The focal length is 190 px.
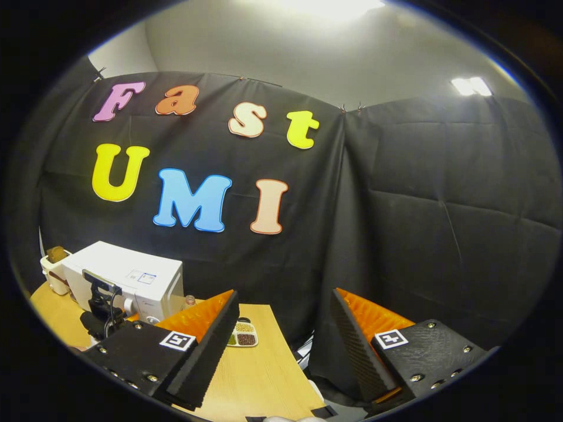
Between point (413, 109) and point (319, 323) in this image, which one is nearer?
point (413, 109)

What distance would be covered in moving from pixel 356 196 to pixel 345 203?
2.73 inches

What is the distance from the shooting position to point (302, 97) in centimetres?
98.1

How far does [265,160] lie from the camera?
0.931m

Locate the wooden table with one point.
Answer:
(254, 375)

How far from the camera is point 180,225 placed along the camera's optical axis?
817mm

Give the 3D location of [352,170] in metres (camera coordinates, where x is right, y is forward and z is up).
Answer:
(0.372, 0.917, 0.240)

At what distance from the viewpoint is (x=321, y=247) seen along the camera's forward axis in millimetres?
1022

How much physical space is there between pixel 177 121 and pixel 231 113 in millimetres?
285

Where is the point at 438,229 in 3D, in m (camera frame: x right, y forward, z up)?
(0.477, 0.420, -0.060)

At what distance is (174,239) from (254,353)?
68.0cm

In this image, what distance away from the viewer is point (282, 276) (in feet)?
3.257

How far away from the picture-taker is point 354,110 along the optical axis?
3.180ft

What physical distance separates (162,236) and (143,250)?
14.6 cm

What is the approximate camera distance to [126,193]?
69.2cm

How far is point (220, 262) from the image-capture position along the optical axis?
89.1 centimetres

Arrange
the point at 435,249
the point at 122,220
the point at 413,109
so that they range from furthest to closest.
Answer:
the point at 122,220
the point at 413,109
the point at 435,249

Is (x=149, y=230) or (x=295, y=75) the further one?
(x=295, y=75)
